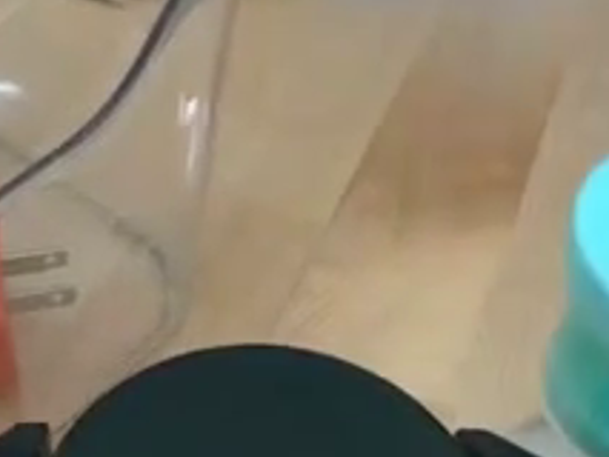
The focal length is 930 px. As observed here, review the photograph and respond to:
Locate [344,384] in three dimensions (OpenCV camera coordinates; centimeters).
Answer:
(0.4, 1.7, 10.2)

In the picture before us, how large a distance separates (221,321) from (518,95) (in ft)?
0.458

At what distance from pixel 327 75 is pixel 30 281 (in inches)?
5.16

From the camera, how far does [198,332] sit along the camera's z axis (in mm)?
234

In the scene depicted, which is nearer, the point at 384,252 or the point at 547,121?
the point at 384,252

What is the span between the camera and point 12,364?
0.667 feet

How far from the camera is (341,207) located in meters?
0.274

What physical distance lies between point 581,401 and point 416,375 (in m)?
0.092

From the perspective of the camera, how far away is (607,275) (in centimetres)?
12.4

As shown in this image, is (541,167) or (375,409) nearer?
(375,409)

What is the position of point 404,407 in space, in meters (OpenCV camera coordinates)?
(0.010, 0.019, 0.100)

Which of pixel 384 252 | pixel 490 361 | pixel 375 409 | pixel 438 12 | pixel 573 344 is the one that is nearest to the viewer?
pixel 375 409

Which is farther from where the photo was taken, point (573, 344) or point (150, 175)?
point (150, 175)

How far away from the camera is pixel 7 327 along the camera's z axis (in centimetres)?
19.7

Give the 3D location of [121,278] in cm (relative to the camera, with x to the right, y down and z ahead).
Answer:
(-4.9, 1.3, 24.4)

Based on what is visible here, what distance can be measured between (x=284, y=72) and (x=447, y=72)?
0.055m

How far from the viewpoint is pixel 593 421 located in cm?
14.1

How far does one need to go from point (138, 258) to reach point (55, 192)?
0.121 feet

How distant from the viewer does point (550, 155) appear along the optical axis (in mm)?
299

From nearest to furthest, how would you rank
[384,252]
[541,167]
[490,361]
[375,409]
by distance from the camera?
[375,409], [490,361], [384,252], [541,167]

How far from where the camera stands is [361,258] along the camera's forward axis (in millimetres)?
259

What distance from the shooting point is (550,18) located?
0.358 m

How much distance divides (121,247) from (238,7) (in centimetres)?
13.1
